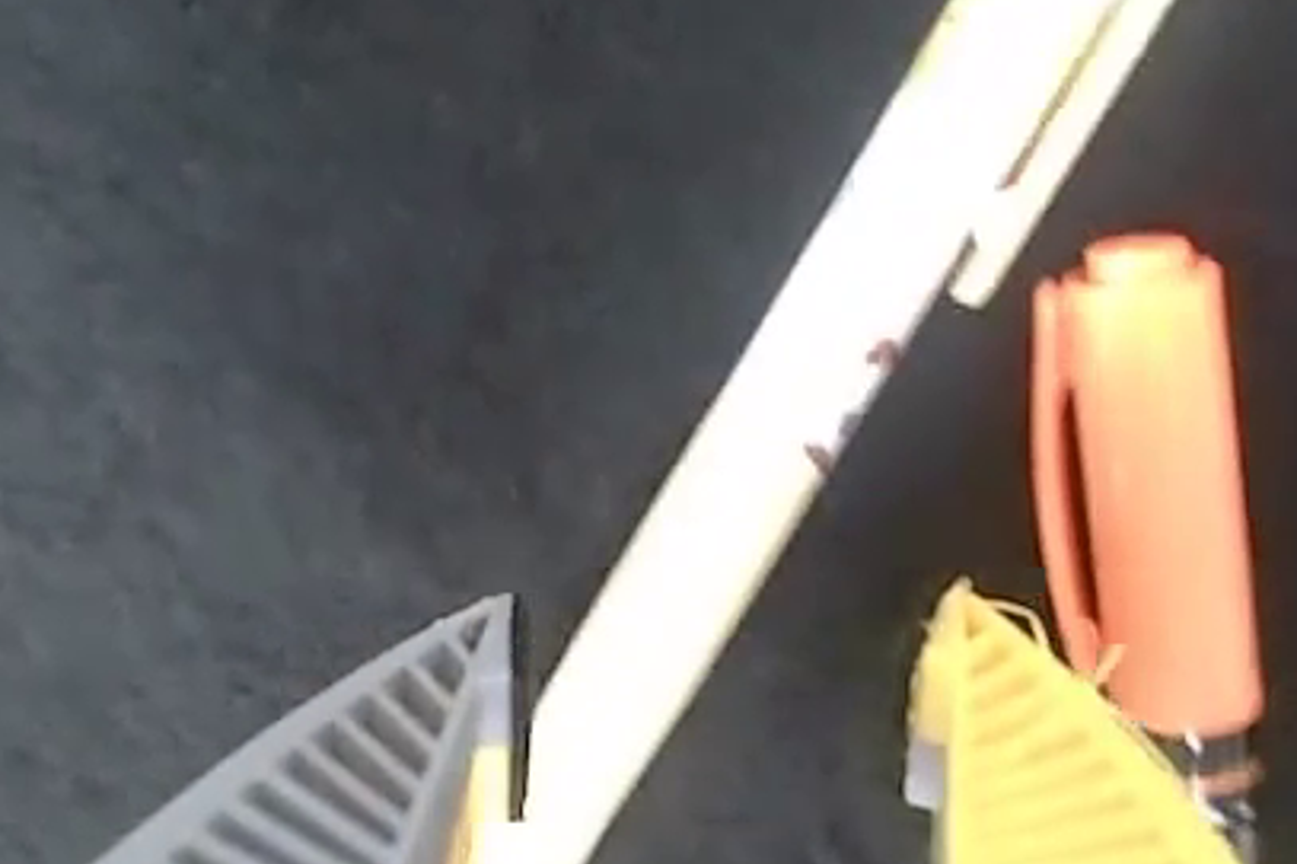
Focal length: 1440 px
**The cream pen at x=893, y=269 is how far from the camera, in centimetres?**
Somewhere near 13.4 cm.

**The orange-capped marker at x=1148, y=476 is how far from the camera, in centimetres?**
Somewhere near 13.2 cm.

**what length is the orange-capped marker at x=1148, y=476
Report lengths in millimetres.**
around 50 mm

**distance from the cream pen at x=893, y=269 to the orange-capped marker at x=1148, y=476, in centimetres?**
I get 3.0 cm.

